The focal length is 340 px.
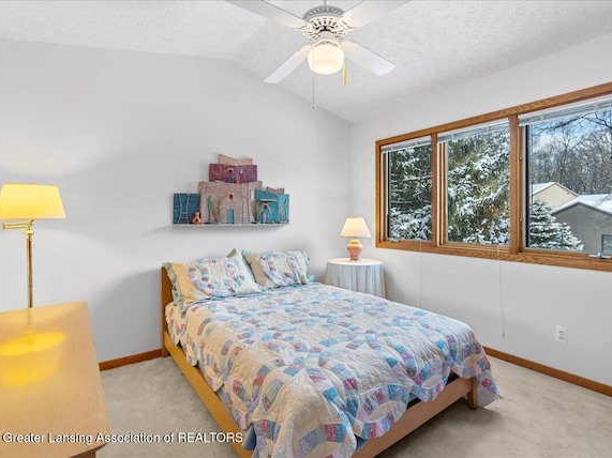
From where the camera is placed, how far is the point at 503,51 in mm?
2635

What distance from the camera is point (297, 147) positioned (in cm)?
398

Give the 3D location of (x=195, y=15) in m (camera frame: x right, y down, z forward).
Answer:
(-0.86, -1.66, 2.62)

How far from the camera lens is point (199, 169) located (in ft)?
11.0

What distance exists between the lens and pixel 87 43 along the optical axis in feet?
9.13

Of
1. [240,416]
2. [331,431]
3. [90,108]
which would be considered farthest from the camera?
[90,108]

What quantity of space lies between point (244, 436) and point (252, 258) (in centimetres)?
195

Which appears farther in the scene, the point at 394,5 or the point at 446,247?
the point at 446,247

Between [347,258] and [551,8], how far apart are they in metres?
2.95

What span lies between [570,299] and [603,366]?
0.48 metres

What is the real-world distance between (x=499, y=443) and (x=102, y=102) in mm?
3763

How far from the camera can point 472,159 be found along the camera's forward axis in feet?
10.7

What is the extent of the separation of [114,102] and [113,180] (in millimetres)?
680

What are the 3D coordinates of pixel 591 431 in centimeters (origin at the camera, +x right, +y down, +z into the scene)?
(166, 118, 193)

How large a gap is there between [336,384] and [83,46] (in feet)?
10.6

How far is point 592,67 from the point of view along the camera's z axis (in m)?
2.38

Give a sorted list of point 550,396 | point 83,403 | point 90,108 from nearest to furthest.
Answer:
point 83,403
point 550,396
point 90,108

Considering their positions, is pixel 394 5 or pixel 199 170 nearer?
pixel 394 5

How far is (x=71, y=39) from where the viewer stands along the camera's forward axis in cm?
269

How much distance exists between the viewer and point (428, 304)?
3520 millimetres

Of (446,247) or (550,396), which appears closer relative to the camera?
(550,396)

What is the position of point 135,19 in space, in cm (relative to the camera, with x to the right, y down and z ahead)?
(-130, -161, 259)

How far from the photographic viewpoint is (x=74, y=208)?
2.77 m
